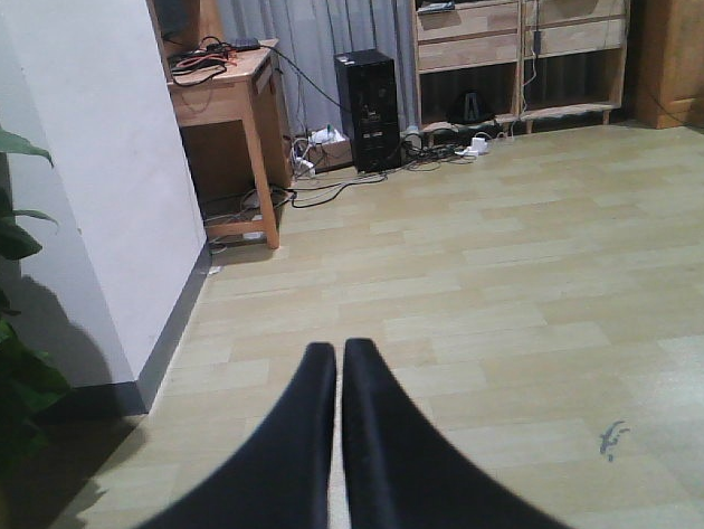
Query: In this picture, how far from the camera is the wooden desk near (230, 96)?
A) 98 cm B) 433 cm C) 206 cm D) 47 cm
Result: C
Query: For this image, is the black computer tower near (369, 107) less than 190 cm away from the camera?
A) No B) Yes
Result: A
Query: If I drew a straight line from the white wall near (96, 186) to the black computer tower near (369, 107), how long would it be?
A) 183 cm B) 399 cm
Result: A
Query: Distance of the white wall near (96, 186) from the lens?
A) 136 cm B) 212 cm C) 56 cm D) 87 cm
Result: A
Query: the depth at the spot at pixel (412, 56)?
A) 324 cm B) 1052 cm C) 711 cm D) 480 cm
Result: A
